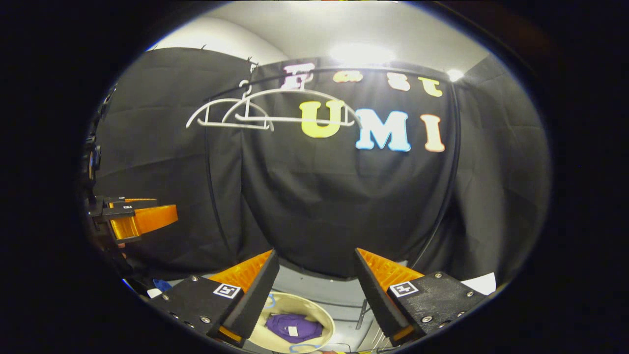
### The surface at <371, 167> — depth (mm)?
909 mm

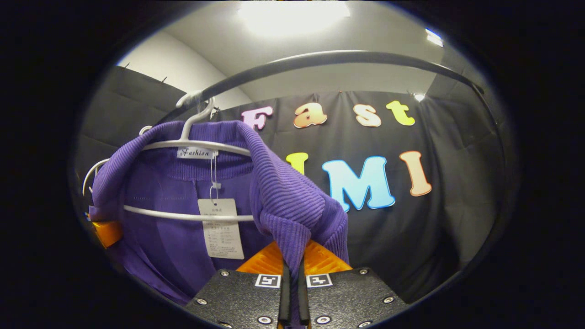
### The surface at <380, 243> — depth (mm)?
510 mm

